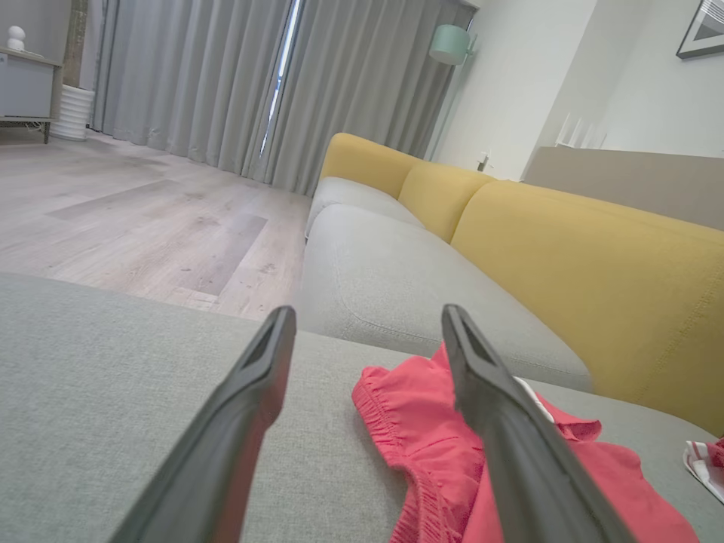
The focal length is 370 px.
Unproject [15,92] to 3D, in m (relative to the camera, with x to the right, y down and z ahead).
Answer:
(-1.850, -0.961, 1.927)

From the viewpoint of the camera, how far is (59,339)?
0.283 meters

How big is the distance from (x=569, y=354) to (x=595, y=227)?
374mm

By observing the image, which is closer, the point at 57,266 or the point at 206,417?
the point at 206,417

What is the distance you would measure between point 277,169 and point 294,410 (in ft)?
11.550

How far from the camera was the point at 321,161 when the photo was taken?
3.576m

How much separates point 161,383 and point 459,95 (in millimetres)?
3446

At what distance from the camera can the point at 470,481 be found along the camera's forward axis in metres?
0.224

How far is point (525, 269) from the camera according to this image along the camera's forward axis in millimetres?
1111

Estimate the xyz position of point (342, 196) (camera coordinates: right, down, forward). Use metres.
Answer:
(-0.094, -0.367, 1.831)

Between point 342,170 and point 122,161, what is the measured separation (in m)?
1.509

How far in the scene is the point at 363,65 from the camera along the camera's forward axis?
3.369 meters

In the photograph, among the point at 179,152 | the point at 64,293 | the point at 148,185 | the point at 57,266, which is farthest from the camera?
the point at 179,152

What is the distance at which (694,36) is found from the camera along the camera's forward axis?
54.87 inches

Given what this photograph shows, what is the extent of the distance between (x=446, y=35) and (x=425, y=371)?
3276 mm

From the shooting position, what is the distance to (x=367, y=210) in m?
1.581

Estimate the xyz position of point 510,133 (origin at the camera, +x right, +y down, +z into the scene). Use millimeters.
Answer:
(843, -788, 2112)

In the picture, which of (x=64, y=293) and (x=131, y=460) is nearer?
(x=131, y=460)

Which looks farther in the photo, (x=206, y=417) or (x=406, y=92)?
(x=406, y=92)

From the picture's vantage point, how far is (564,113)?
70.61 inches

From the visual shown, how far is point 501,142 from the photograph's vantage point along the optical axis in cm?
219.0

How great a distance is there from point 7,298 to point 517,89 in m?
2.481

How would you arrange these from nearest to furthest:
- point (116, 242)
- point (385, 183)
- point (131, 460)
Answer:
point (131, 460)
point (116, 242)
point (385, 183)
